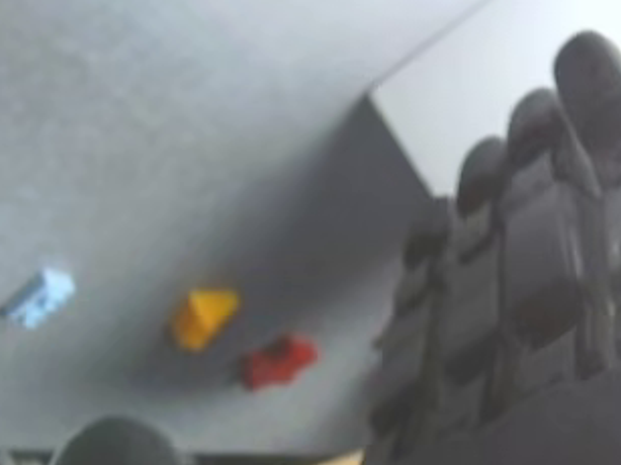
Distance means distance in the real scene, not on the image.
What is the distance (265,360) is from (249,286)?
0.336 feet

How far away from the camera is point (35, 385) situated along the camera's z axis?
433mm

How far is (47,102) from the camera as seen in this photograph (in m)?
0.28

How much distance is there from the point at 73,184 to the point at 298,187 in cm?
11.1

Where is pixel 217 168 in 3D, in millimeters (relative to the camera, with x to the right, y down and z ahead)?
(-43, -30, 338)

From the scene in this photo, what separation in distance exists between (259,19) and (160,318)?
0.698 ft

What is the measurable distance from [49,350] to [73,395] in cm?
6.6

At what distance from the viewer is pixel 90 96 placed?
0.28 m

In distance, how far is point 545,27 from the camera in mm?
293

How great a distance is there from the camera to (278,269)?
434mm

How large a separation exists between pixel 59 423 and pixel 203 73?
1.005 ft

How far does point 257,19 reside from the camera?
0.916ft

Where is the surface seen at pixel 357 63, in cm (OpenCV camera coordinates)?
(2.2, -7.7, 31.7)

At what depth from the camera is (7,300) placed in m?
0.36

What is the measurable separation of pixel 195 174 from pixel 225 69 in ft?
0.20

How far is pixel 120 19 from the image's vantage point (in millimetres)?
258

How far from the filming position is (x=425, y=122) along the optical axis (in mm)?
309

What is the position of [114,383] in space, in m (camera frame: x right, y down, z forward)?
(-0.130, 0.102, 0.469)
